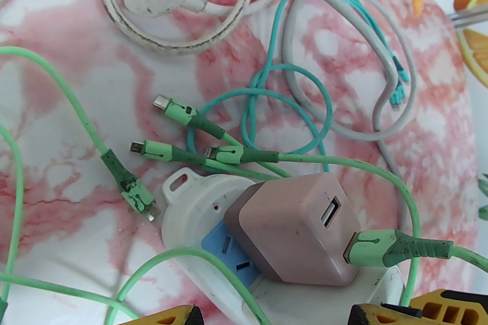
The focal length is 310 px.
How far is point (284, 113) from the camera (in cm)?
19.2
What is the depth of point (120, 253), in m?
0.125
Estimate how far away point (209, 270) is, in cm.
12.2
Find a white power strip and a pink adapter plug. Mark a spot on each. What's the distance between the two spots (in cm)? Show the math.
White power strip: at (308, 316), depth ≈ 10.9 cm
Pink adapter plug: at (294, 226), depth ≈ 9.9 cm
Offset in the image plane ≈ 3.9 cm
Depth offset = 10.9 − 9.9 = 1.0 cm
Total distance = √(offset in the image plane² + depth offset²) = √(3.9² + 1.0²) = 4.0 cm
